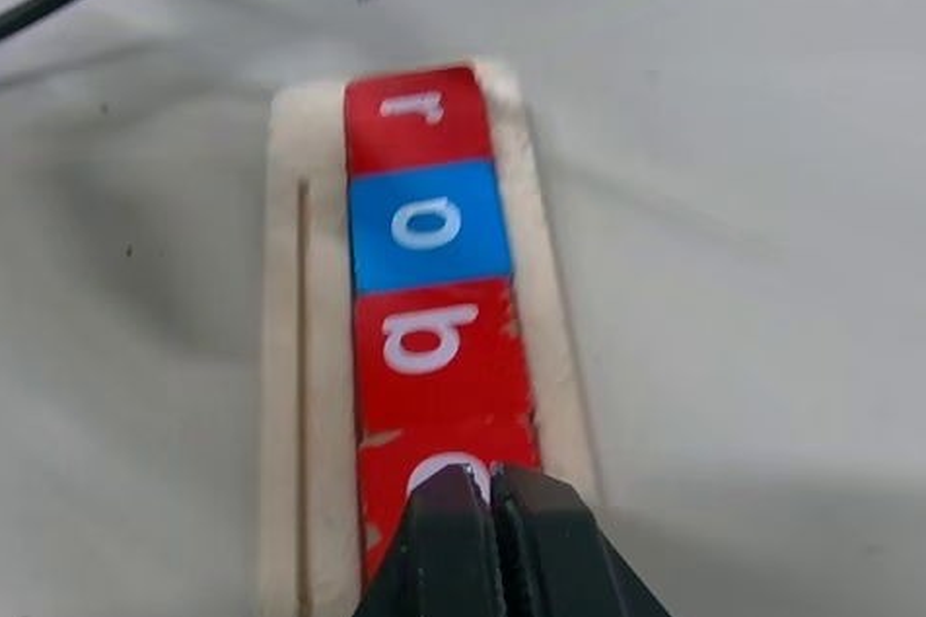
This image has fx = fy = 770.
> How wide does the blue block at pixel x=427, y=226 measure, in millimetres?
31
